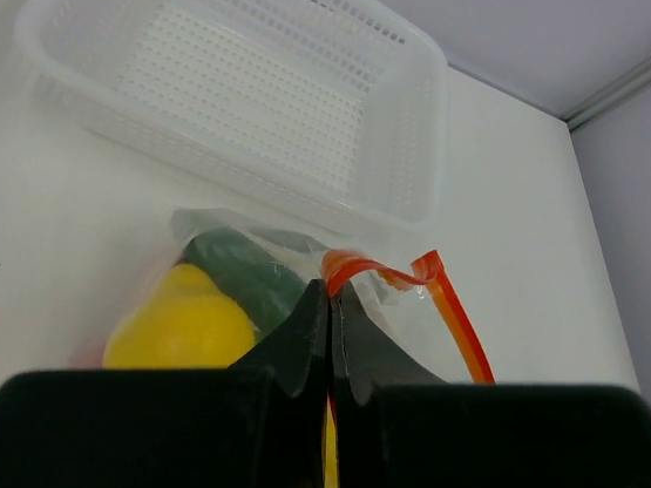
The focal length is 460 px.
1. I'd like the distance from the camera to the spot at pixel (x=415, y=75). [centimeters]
51.1 cm
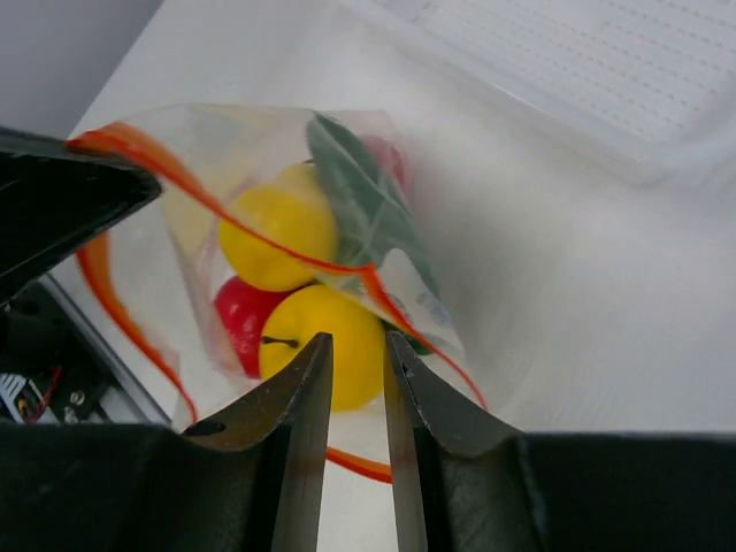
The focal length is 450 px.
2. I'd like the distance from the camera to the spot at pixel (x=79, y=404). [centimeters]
44.0 cm
